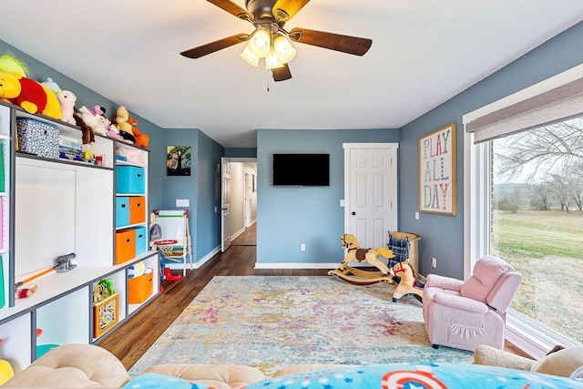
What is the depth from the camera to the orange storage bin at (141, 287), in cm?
277.3
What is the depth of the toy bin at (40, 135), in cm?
177.1
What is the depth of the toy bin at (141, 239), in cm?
293.0
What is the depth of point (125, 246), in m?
2.64
